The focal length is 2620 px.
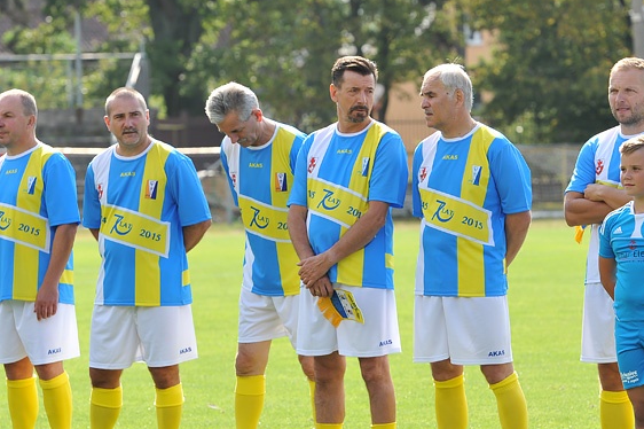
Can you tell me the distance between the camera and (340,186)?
13607mm

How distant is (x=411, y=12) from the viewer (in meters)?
73.9

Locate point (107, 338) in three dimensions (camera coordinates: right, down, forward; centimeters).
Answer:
(-117, 68, 1425)

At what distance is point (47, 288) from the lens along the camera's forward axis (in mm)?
14261

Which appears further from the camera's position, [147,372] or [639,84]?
[147,372]

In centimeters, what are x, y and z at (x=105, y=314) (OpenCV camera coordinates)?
(-117, 55, 1425)

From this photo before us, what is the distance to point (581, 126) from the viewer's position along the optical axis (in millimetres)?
75421

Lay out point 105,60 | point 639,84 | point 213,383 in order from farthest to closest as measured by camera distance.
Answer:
point 105,60 > point 213,383 > point 639,84

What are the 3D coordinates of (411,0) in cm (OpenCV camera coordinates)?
(256, -609, 7443)

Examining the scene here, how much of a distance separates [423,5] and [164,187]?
60734mm

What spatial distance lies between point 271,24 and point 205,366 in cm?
5213

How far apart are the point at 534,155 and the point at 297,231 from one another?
1966 inches

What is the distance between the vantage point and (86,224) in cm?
1482

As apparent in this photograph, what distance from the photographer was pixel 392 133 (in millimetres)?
13686

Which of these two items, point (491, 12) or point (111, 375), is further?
point (491, 12)

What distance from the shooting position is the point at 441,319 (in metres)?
13.2

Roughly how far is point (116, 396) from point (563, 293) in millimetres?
17919

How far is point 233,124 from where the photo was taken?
14.1 meters

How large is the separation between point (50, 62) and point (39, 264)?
45.6 meters

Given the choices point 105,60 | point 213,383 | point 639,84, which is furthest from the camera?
point 105,60

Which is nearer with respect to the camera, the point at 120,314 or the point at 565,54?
the point at 120,314

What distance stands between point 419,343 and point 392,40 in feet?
202

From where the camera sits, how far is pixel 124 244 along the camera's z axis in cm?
1428
